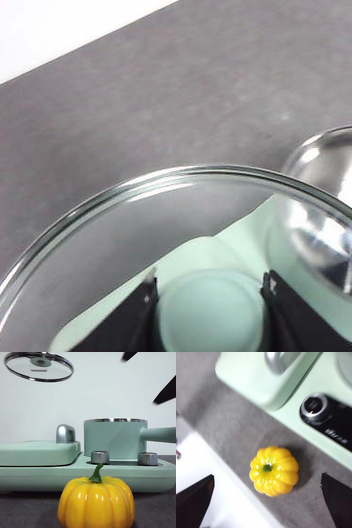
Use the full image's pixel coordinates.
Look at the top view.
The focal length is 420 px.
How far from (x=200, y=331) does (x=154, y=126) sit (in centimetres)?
45.1

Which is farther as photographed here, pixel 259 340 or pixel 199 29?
pixel 199 29

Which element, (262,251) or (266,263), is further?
(262,251)

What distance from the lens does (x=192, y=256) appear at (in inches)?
10.72

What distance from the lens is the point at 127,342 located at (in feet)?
0.286

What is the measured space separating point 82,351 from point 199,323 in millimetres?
29

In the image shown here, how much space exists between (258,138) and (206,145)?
2.54 inches

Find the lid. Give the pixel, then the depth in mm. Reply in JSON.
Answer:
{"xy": [213, 278], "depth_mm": 107}

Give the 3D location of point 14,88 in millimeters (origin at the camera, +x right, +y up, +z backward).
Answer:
(-212, 116, -588)

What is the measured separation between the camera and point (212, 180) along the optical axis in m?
0.179

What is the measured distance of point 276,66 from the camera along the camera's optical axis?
58.4cm

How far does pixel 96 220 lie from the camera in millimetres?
169

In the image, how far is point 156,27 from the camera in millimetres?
643

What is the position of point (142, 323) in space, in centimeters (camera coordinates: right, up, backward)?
(-0.8, -3.4, -9.7)

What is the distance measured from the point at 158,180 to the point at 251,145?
0.350 meters

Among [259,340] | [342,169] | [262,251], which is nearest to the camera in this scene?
[259,340]

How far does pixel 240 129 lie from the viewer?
20.72 inches

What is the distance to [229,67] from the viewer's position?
0.588 m
